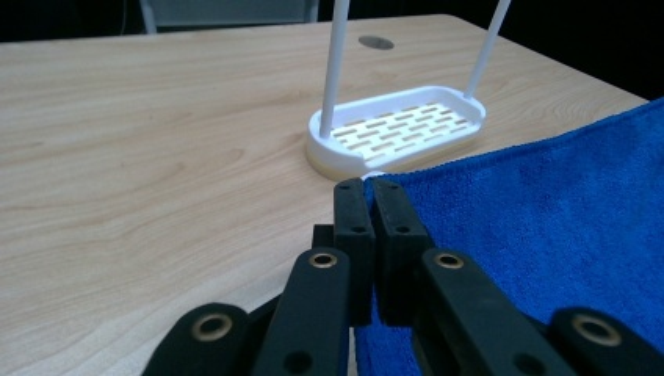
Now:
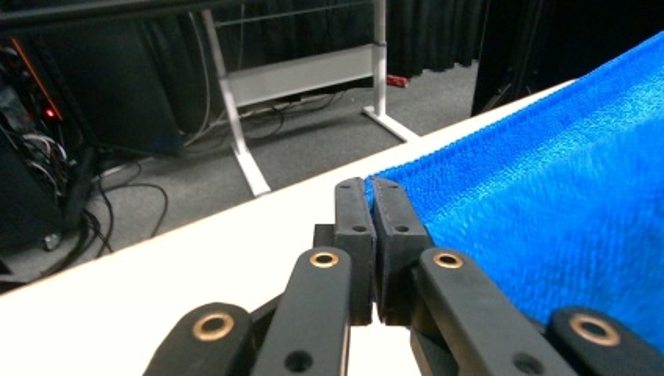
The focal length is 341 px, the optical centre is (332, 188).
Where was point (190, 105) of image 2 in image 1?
[103, 18]
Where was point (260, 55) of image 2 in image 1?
out of view
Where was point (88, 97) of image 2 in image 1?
out of view
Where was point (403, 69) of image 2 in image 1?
hidden
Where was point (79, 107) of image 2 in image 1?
out of view
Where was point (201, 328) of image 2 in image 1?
on the gripper
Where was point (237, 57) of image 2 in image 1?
out of view
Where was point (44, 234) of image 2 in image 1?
out of view
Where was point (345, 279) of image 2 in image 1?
on the gripper
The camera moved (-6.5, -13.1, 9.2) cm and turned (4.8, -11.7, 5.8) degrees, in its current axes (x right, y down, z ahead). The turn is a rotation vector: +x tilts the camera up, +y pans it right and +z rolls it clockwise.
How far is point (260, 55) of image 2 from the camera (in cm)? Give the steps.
Same point in image 1: out of view, so can't triangulate
Depth ≈ 176.2 cm
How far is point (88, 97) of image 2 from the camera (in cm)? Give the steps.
Same point in image 1: out of view, so can't triangulate
Depth ≈ 140.2 cm
